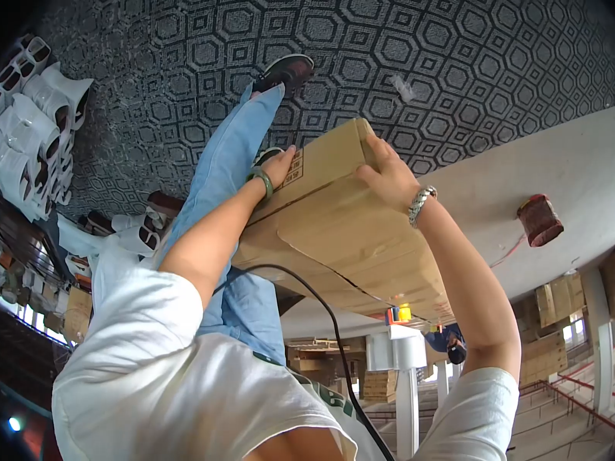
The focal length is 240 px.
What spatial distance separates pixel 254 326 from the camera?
0.52 meters

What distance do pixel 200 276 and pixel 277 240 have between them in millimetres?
172

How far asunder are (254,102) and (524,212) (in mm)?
1537

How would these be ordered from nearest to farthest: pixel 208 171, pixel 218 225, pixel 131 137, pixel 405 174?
pixel 405 174 < pixel 218 225 < pixel 208 171 < pixel 131 137

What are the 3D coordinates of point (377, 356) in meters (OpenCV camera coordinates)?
(1.564, 2.909, 4.737)

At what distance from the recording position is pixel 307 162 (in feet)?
1.43

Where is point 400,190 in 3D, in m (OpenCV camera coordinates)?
(0.116, -0.051, 0.279)

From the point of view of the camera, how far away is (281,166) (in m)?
0.45

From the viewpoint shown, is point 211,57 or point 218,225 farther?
point 211,57

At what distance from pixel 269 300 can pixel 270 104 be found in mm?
526

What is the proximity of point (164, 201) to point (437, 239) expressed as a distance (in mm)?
1185

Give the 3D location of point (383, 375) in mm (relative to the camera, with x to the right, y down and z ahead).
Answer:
(1955, 3848, 5179)

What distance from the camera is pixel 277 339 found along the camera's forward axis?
535 millimetres

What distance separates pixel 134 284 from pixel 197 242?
113 mm

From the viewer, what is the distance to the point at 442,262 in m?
0.25

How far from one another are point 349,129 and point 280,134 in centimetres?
46.6

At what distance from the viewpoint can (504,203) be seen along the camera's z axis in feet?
3.98

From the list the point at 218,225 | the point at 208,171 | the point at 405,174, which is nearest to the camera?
the point at 405,174

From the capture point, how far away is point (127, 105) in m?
0.60

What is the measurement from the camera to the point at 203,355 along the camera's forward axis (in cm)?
18.1

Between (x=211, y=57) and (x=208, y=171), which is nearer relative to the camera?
(x=208, y=171)

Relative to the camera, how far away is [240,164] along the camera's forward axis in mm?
500
